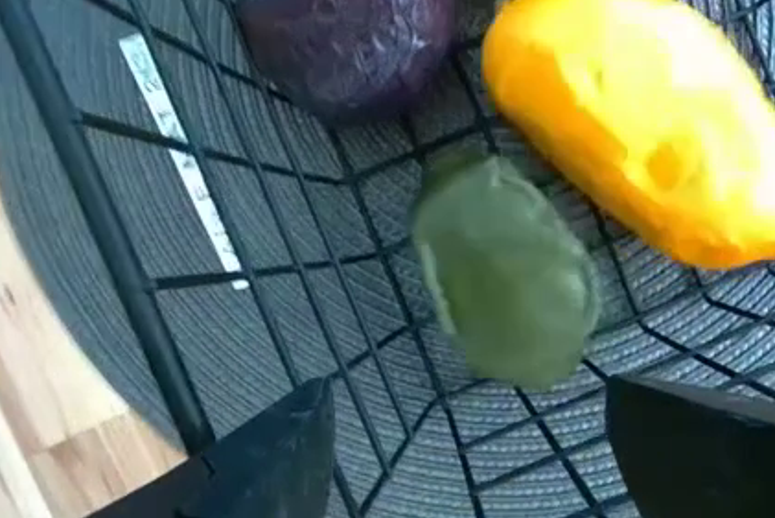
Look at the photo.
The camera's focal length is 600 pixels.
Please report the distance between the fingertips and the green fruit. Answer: 2.8 inches
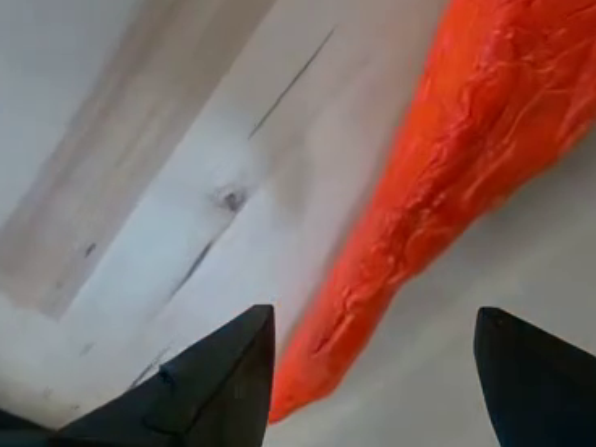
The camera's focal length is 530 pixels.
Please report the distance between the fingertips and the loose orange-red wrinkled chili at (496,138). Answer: 1.8 inches
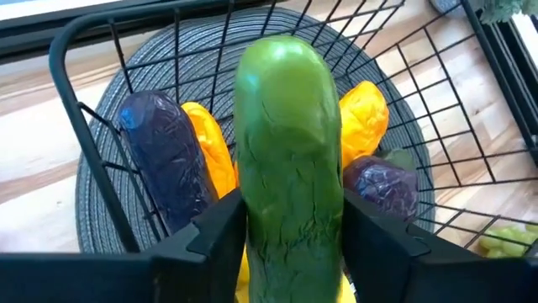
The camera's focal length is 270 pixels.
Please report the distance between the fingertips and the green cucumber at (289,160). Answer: 1.2 inches
